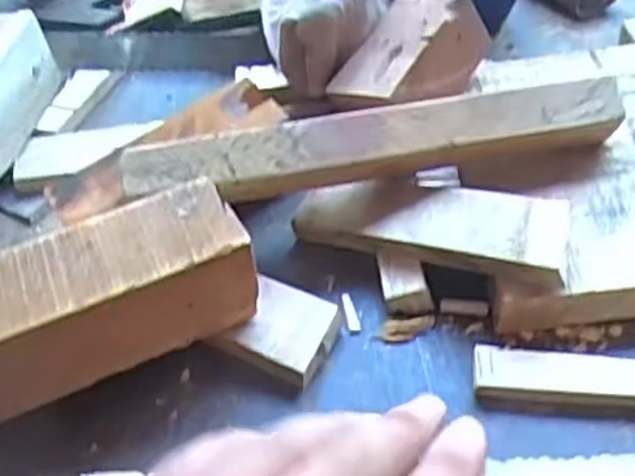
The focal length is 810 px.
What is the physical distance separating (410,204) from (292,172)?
51 mm

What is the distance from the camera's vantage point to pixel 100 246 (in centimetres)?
29.0

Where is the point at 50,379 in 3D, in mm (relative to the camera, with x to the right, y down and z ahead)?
(-94, 50, 286)

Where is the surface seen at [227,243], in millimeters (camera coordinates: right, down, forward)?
(-32, 2, 285)

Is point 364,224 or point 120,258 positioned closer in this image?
point 120,258

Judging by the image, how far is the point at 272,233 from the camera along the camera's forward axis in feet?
1.19

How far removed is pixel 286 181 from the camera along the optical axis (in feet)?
1.09

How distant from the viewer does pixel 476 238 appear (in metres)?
0.31

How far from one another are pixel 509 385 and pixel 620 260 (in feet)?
0.22

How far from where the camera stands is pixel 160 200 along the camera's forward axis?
30.3 cm

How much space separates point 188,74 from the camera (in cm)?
45.0

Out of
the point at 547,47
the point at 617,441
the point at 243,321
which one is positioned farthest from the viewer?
the point at 547,47

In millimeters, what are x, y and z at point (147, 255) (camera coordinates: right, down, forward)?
(-59, 6, 284)

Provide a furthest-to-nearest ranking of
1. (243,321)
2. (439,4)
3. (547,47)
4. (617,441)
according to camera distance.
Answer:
(547,47), (439,4), (243,321), (617,441)

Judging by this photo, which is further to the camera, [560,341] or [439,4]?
[439,4]

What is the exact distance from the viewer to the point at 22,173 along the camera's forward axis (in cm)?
38.6

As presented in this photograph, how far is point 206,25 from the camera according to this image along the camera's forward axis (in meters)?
0.47

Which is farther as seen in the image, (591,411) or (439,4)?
(439,4)

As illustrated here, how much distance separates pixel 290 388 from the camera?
30.3cm

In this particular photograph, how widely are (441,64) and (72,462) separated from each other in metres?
0.23

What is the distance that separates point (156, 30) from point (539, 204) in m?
0.25

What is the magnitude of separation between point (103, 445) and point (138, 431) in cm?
1.3

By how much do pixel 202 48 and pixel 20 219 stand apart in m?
0.15
